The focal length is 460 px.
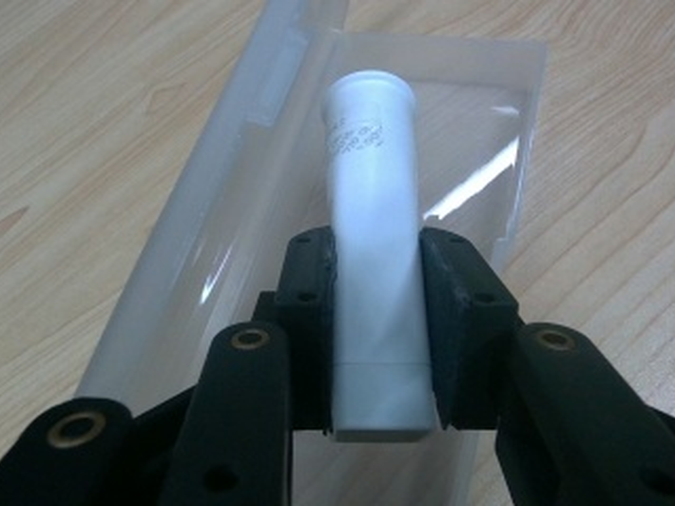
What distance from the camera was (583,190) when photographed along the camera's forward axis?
0.477ft

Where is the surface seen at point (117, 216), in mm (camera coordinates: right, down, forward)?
(-87, -14, 178)

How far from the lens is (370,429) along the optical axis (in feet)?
0.28

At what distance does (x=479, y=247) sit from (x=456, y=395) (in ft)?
0.24

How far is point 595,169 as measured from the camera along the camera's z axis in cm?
14.7

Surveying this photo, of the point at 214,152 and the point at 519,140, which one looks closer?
the point at 214,152

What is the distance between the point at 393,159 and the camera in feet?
0.35

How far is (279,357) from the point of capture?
68mm

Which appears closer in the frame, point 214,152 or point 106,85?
point 214,152

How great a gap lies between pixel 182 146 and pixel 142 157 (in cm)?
1.8

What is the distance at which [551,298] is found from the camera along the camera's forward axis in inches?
5.26

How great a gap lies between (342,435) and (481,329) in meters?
0.03

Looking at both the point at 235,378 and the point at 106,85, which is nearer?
the point at 235,378

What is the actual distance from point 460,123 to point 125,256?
5.21 inches

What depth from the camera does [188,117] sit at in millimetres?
193

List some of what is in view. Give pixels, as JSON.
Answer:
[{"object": "clear plastic bag", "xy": [203, 254]}]

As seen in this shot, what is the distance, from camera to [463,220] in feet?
0.49

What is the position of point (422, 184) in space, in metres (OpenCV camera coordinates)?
(0.029, -0.023, 0.157)
